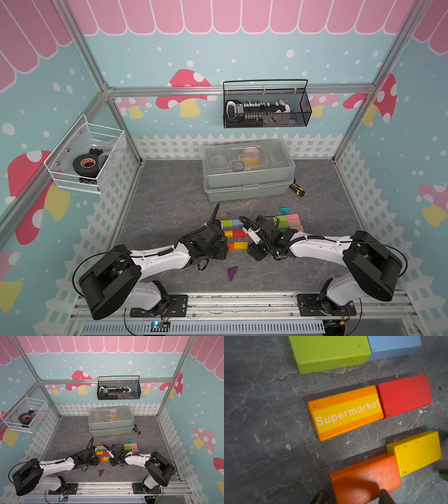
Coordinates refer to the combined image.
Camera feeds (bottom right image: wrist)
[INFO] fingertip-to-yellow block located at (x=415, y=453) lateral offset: right by 0.063 metres
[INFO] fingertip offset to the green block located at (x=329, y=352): left by 0.016 metres, up by 0.101 metres and forward by 0.039 metres
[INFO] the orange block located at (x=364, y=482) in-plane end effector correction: right by 0.011 metres and up by 0.012 metres
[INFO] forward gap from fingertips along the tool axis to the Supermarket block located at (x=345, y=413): 0.024 metres
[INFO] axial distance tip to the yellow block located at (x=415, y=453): 0.029 metres
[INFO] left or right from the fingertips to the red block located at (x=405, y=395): right
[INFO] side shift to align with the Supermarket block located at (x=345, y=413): left by 0.005 metres
